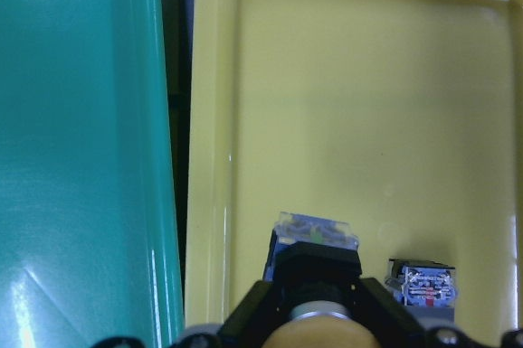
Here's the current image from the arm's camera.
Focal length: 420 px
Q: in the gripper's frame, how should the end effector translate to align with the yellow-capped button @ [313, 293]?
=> 0.2 centimeters left; 1.1 centimeters up
